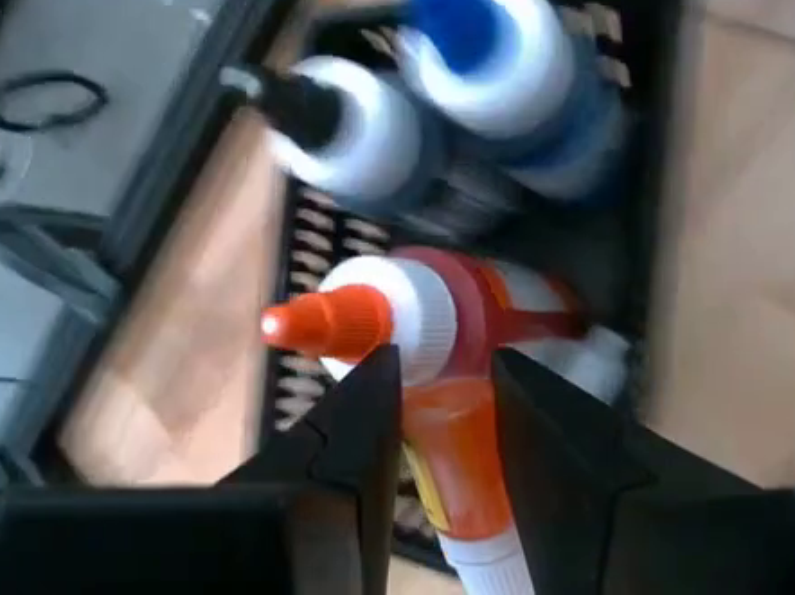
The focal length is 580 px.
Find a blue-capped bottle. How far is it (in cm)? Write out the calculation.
Pixel: (500, 67)
Edge pixels: (461, 124), (557, 15)
Apparent size = sqrt((557 - 461)^2 + (124 - 15)^2) = 145 px
Physical size ≈ 2.6 cm
Depth = focal length * physical size / apparent size = 580 * 2.6 / 145 = 10.4 cm
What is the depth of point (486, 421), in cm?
10.6
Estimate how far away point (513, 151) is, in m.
0.127
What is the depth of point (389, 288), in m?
0.110
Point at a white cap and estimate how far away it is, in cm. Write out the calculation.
Pixel: (416, 292)
Edge pixels: (356, 258), (447, 359)
Apparent size = sqrt((447 - 356)^2 + (359 - 258)^2) = 136 px
Physical size ≈ 2.6 cm
Depth = focal length * physical size / apparent size = 580 * 2.6 / 136 = 11.1 cm
